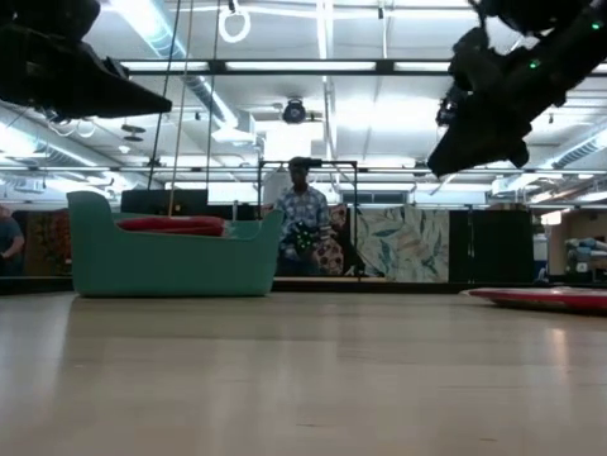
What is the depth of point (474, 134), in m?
0.407
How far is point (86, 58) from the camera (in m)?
0.355
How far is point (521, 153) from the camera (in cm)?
46.3
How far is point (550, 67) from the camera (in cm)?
38.9
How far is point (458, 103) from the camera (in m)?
0.411
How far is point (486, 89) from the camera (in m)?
0.345
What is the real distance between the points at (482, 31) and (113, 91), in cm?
35.9
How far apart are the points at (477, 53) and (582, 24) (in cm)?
11.3
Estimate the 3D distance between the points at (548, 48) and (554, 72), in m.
0.026
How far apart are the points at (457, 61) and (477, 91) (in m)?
0.038
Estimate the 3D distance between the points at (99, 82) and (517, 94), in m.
0.389
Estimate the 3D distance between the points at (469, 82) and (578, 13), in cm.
13.9
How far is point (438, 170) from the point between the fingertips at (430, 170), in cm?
1.2
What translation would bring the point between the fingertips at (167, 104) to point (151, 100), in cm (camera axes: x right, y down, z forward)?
-0.9, 0.1, -1.6
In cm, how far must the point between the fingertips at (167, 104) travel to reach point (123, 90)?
4.0
